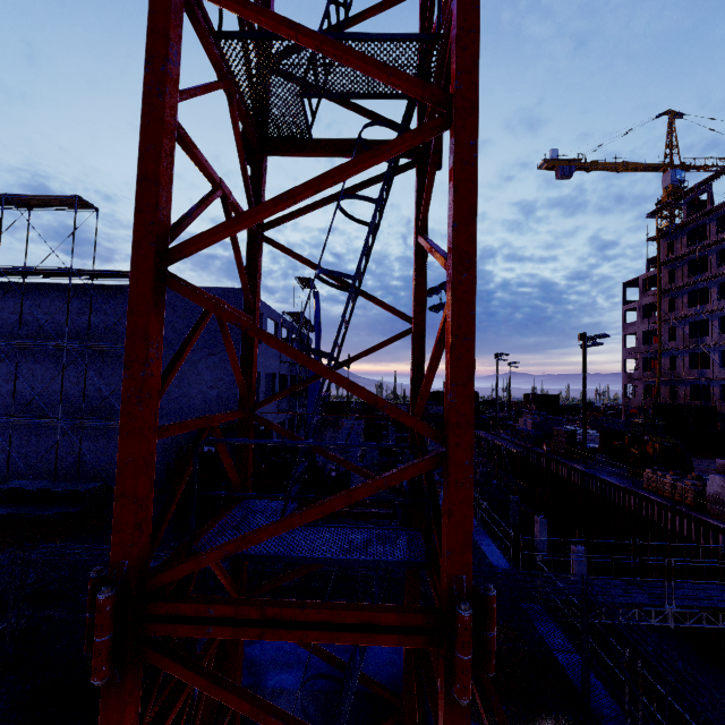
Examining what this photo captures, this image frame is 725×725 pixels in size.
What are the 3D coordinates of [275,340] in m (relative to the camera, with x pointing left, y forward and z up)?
(0.63, 2.63, 0.16)

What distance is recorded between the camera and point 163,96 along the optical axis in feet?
8.87

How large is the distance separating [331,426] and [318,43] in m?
46.9

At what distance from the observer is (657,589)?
11.9 meters

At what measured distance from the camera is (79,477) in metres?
20.6

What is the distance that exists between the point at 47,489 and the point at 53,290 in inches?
460

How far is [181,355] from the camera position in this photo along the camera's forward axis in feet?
10.4

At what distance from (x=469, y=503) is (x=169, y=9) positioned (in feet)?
14.0

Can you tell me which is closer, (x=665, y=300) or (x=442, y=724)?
(x=442, y=724)

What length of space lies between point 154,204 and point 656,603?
1601 cm

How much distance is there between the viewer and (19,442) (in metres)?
20.8

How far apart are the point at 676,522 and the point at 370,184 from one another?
25774 millimetres

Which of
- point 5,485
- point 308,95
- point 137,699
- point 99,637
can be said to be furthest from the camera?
point 5,485

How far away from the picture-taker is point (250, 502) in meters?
4.73

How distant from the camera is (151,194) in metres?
2.66

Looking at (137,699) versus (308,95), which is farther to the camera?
(308,95)

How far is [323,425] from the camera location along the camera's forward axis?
48906mm

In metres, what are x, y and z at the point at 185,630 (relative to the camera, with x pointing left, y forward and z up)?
(1.23, 2.52, -1.86)

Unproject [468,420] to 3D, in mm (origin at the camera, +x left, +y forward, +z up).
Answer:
(-737, 2521, -406)

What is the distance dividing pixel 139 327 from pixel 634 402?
2745 inches

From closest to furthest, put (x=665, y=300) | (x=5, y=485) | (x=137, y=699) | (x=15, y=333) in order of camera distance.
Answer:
(x=137, y=699), (x=5, y=485), (x=15, y=333), (x=665, y=300)

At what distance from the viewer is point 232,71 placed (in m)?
4.03

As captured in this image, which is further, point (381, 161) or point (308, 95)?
point (308, 95)
